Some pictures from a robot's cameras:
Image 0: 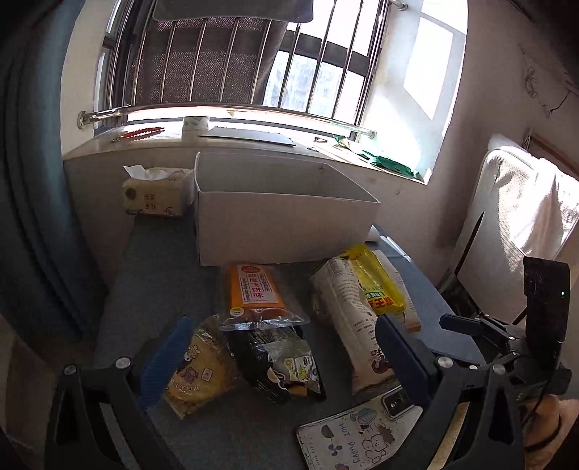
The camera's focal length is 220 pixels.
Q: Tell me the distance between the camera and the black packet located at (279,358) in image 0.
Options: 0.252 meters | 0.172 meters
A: 0.172 meters
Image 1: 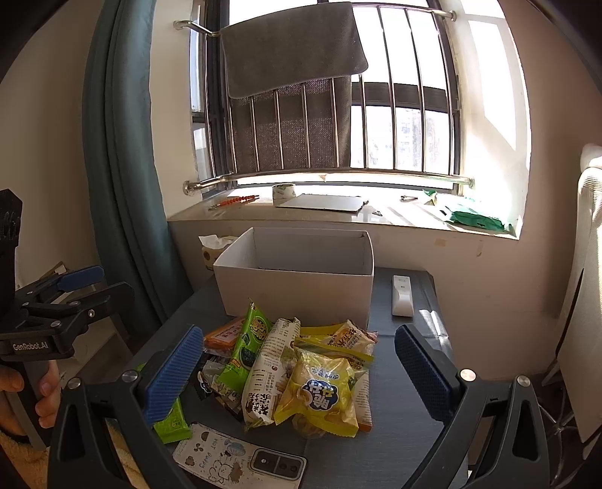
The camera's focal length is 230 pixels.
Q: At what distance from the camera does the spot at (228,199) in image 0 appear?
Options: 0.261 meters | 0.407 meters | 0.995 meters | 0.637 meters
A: 0.261 meters
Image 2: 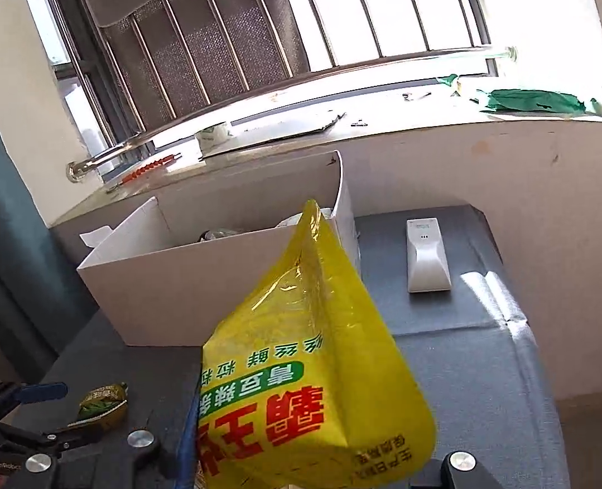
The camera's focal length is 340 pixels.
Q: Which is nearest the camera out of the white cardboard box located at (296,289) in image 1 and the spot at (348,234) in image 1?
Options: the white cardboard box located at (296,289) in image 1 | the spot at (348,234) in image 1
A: the white cardboard box located at (296,289) in image 1
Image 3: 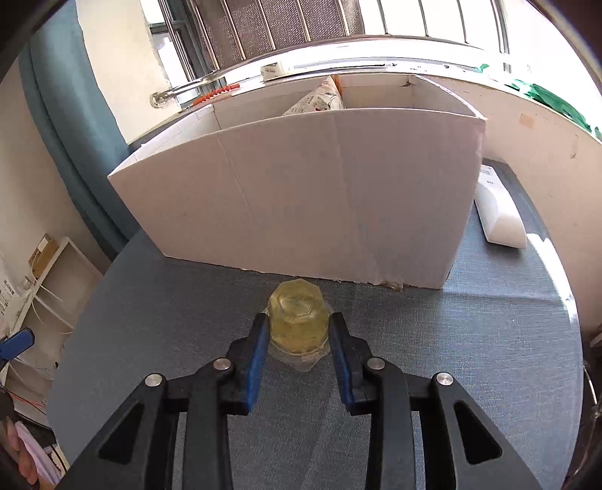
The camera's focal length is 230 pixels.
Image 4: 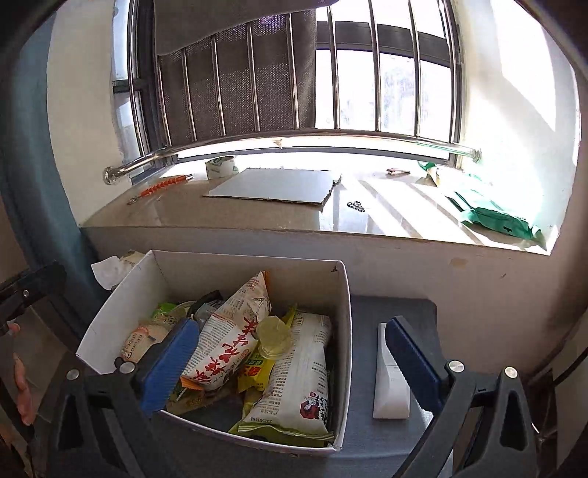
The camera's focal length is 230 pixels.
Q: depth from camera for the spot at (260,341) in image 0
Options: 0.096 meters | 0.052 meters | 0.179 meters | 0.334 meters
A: 0.179 meters
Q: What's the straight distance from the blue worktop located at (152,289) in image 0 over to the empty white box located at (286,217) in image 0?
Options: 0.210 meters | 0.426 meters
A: 0.210 meters
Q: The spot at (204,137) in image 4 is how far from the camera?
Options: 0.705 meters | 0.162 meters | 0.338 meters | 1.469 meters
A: 0.705 meters
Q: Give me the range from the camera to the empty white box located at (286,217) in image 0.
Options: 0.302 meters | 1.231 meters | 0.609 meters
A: 0.302 meters
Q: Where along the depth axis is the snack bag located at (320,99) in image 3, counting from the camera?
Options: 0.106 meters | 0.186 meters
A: 0.186 meters
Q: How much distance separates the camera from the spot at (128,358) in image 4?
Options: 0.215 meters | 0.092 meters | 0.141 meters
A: 0.215 meters
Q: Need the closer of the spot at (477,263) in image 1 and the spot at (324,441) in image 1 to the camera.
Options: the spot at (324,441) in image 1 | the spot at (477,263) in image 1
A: the spot at (324,441) in image 1
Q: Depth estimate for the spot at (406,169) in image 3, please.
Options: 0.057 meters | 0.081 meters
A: 0.081 meters
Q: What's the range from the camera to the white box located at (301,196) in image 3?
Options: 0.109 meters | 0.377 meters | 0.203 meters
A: 0.109 meters
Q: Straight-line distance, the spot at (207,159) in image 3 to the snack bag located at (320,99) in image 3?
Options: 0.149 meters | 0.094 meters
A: 0.149 meters
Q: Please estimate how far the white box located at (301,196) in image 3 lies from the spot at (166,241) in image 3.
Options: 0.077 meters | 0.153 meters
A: 0.153 meters
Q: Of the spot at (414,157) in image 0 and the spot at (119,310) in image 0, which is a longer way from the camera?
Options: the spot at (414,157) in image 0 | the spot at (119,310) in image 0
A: the spot at (414,157) in image 0
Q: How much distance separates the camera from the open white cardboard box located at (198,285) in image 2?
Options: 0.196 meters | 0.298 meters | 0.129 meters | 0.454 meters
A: 0.298 meters
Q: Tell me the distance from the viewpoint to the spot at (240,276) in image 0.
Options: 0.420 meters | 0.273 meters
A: 0.273 meters
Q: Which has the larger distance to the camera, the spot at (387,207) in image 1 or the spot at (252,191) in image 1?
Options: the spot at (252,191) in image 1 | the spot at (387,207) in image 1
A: the spot at (252,191) in image 1
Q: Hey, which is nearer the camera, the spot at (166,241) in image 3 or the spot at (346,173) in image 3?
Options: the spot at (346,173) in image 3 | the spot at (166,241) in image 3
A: the spot at (346,173) in image 3
